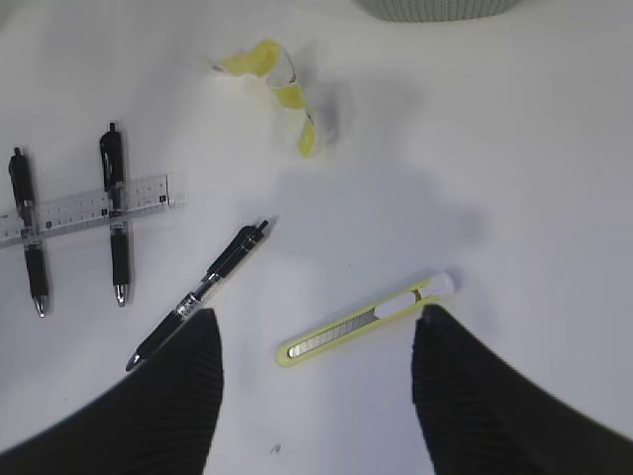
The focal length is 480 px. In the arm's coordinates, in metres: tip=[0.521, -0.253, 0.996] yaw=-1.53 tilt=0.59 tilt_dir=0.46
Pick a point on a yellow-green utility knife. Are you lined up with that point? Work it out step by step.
Yellow-green utility knife: pixel (366, 321)
Going straight down, the gripper lands at: (391, 287)
Error right in the picture ~ -0.016 m
Error up in the picture ~ -0.021 m
Picture right, in the arm's axes = (cos(yaw), sin(yaw)) = (cos(-1.53), sin(-1.53)) = (0.041, -0.999)
Picture up, in the arm's axes = (-sin(yaw), cos(yaw)) = (0.999, 0.041)
Move = error right * picture right + error up * picture up = -0.016 * (0.041, -0.999) + (-0.021) * (0.999, 0.041) = (-0.022, 0.015) m
Goal = tip + move = (0.521, -0.253) + (-0.022, 0.015) = (0.499, -0.238) m
Distance to move = sqrt((-0.022)**2 + 0.015**2) = 0.027 m
Lined up (within 0.02 m)? 0.027 >= 0.02, so no
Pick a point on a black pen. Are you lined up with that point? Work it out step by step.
Black pen: pixel (198, 294)
Going straight down, the gripper lands at: (391, 287)
Error right in the picture ~ -0.137 m
Error up in the picture ~ -0.004 m
Picture right, in the arm's axes = (cos(yaw), sin(yaw)) = (cos(-1.53), sin(-1.53)) = (0.041, -0.999)
Picture up, in the arm's axes = (-sin(yaw), cos(yaw)) = (0.999, 0.041)
Move = error right * picture right + error up * picture up = -0.137 * (0.041, -0.999) + (-0.004) * (0.999, 0.041) = (-0.010, 0.137) m
Goal = tip + move = (0.521, -0.253) + (-0.010, 0.137) = (0.511, -0.116) m
Distance to move = sqrt((-0.010)**2 + 0.137**2) = 0.137 m
Lined up (within 0.02 m)? 0.137 >= 0.02, so no
